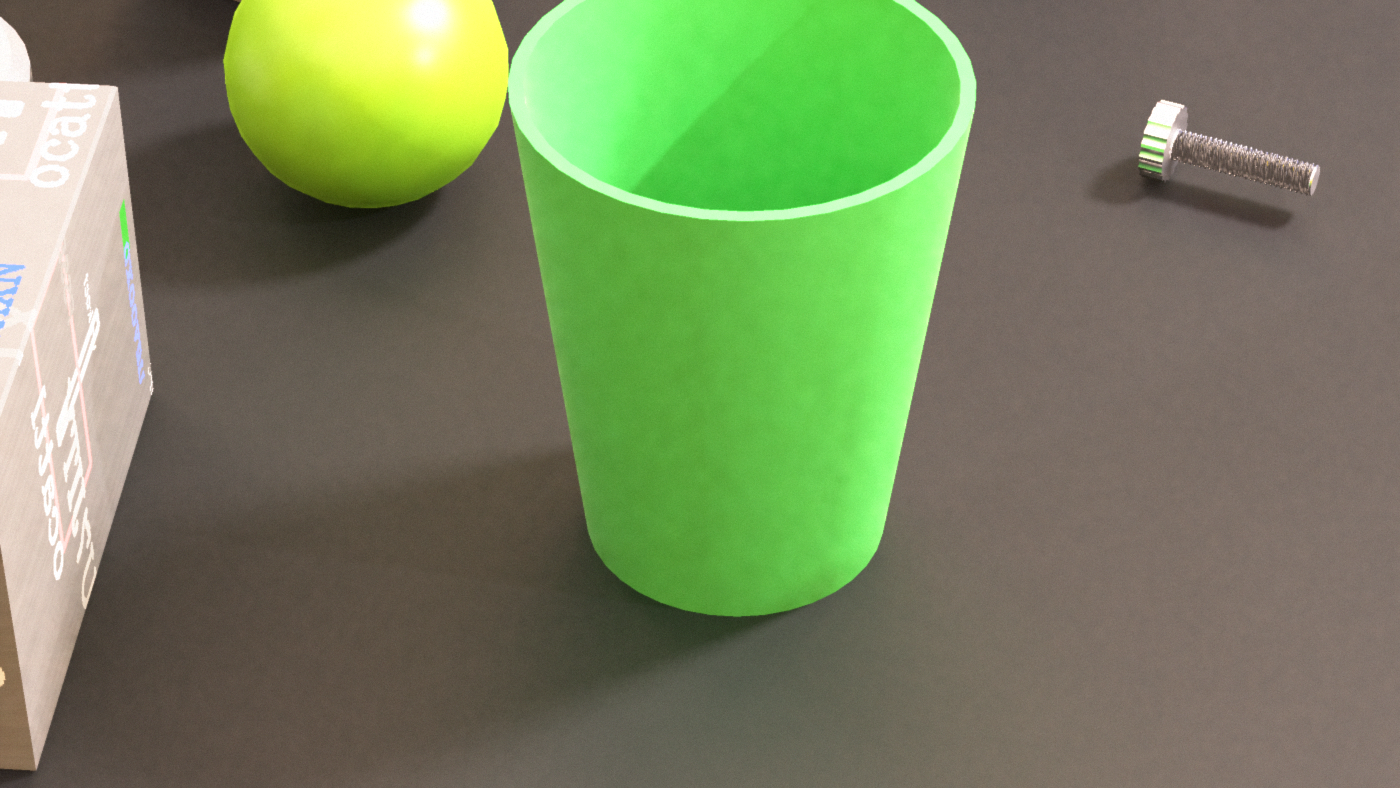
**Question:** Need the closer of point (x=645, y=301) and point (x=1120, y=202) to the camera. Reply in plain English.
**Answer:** Depth-wise, of point (x=645, y=301) and point (x=1120, y=202), the nearer is point (x=645, y=301).

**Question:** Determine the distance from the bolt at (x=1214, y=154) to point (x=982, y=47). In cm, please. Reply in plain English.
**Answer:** The distance separating the bolt at (x=1214, y=154) and point (x=982, y=47) is roughly 8.2 centimetres.

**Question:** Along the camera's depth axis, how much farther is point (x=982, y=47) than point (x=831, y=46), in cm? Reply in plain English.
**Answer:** Depth-wise, point (x=982, y=47) exceeds point (x=831, y=46) by 17.5 centimetres.

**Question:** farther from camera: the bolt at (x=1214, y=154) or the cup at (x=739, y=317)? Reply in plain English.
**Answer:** Of the bolt at (x=1214, y=154) and the cup at (x=739, y=317), the more remote from the camera is the bolt.

